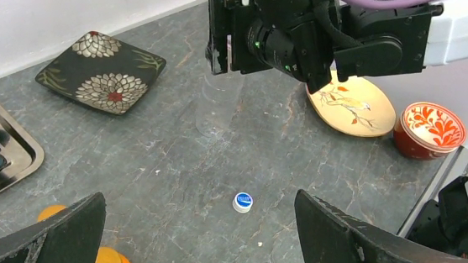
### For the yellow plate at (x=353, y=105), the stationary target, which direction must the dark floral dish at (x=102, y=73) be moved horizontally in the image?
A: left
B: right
B

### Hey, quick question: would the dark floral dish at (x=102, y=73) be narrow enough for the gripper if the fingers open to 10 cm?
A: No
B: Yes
A

